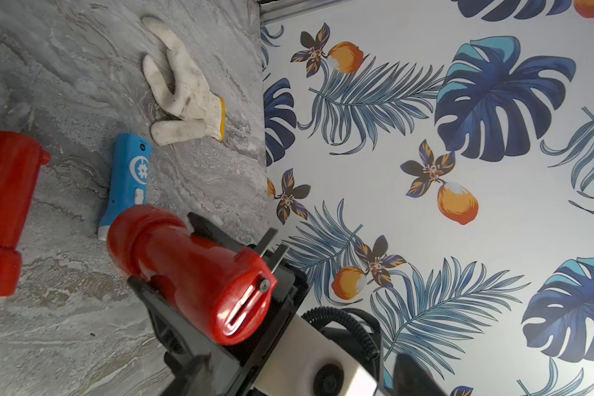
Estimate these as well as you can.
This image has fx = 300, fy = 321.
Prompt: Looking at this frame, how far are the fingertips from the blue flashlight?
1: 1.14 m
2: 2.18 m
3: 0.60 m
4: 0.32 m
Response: 4

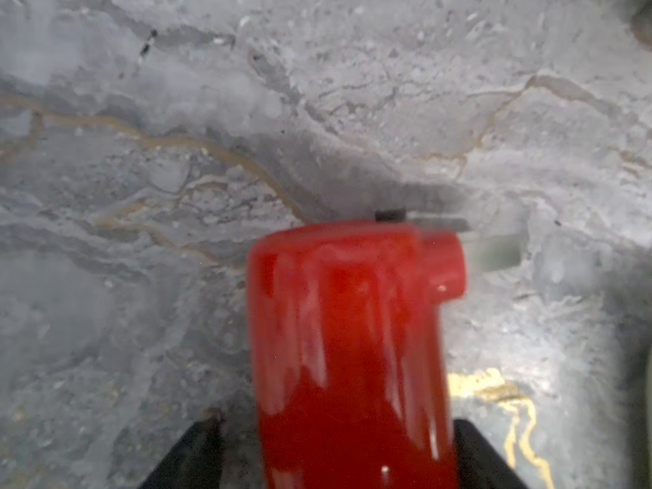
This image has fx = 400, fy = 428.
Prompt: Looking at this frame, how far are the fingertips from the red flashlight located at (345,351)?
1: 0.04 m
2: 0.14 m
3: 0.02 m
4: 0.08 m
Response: 1

